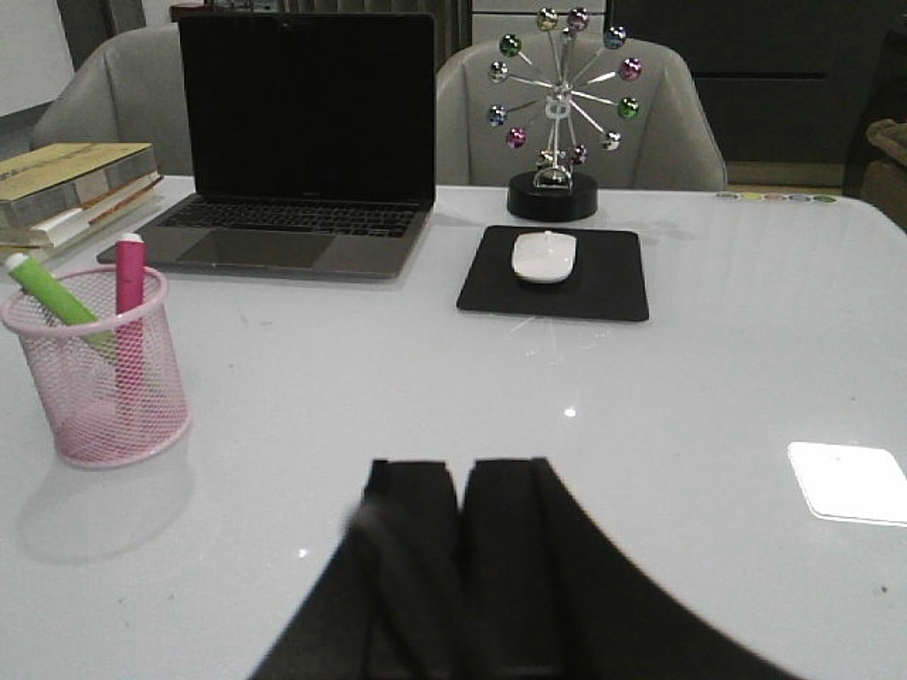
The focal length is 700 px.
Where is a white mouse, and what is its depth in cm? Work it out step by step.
Pixel: (543, 254)
Opposite edges: (512, 257), (574, 257)
Span in pixels = 574 - 512 = 62 px
Actual span ≈ 5.8 cm
Distance from the camera = focal length * actual span / span in pixels = 700 * 5.8 / 62 = 65.5 cm
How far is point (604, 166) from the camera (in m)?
0.998
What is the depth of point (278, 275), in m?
0.668
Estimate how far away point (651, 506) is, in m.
0.393
